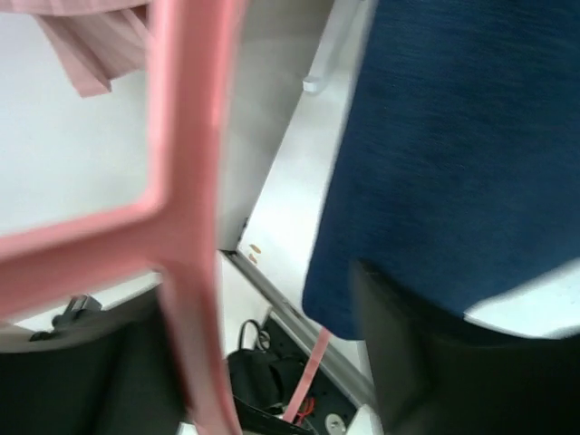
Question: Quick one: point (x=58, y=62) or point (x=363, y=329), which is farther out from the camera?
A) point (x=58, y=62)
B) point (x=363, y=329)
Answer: A

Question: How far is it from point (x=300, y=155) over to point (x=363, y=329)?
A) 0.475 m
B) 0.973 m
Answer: A

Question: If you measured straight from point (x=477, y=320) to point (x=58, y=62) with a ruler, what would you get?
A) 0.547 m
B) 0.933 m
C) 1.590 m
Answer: A

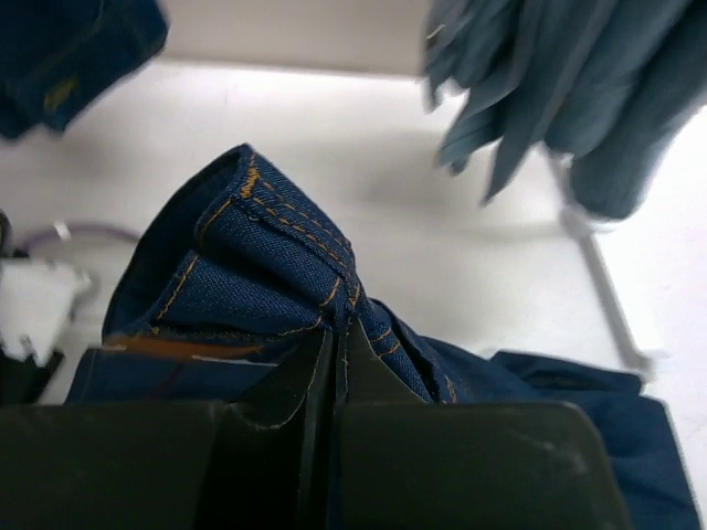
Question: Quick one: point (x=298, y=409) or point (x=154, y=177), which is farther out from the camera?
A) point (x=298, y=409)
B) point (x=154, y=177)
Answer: B

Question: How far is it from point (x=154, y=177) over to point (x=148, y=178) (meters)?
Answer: 0.006 m.

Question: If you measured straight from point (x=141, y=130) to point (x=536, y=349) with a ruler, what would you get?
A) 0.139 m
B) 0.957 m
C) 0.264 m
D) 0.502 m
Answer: D

